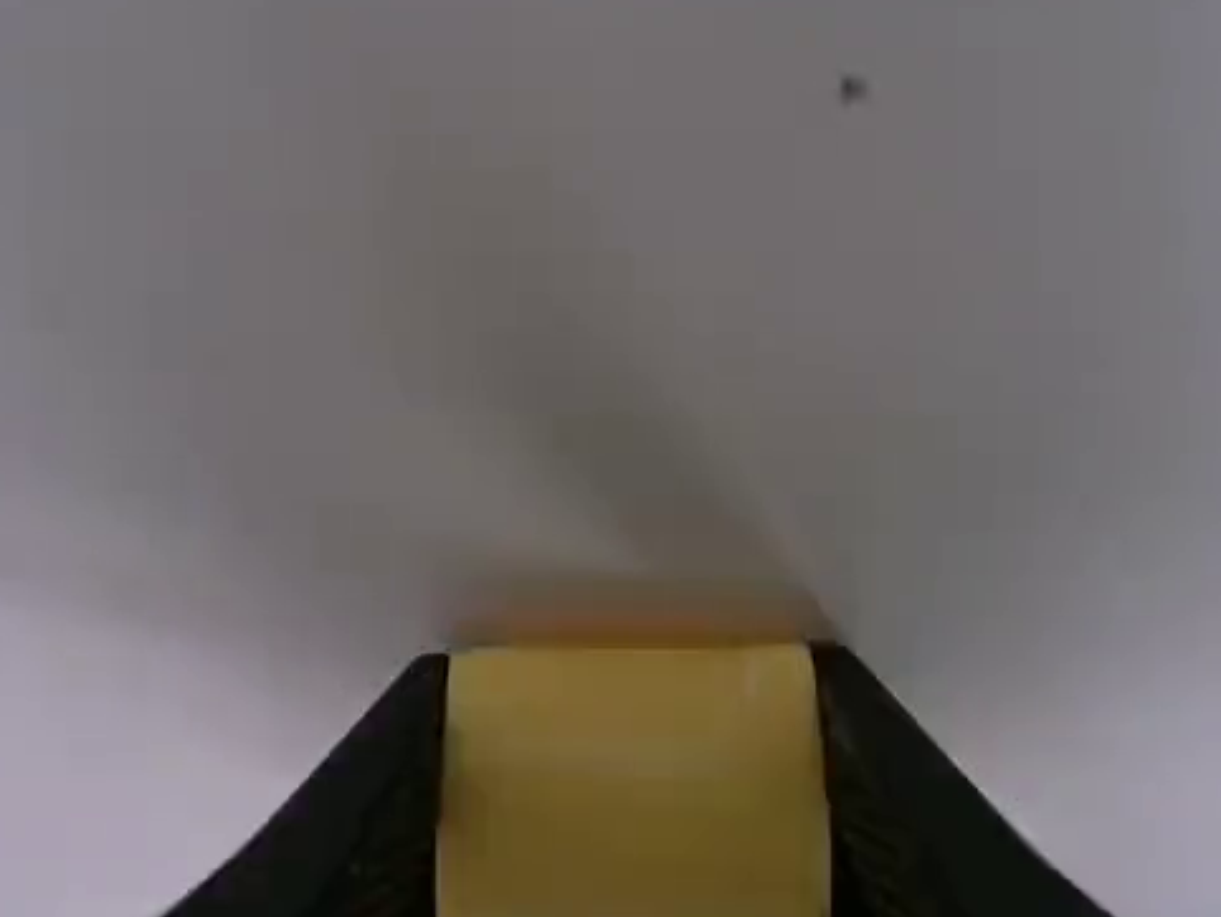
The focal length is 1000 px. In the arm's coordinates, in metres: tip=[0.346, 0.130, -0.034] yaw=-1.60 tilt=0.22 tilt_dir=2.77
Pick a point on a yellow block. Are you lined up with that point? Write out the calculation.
Yellow block: pixel (634, 801)
Spot straight below the gripper: (643, 707)
Offset right in the image ~ 0.000 m
Offset up in the image ~ 0.006 m (measured in the arm's xy plane; from this camera angle, the point appears below the landing spot)
Image right, in the arm's axes = (cos(yaw), sin(yaw)) = (cos(-1.60), sin(-1.60)) = (-0.029, -1.000)
Image up, in the arm's axes = (-sin(yaw), cos(yaw)) = (1.000, -0.029)
Move = offset right * image right + offset up * image up = 0.000 * (-0.029, -1.000) + 0.006 * (1.000, -0.029) = (0.006, 0.000) m
Goal = tip + move = (0.346, 0.130) + (0.006, 0.000) = (0.352, 0.130) m
Distance to move = sqrt(0.006**2 + 0.000**2) = 0.006 m
Lined up (within 0.02 m)? 0.006 < 0.02, so yes
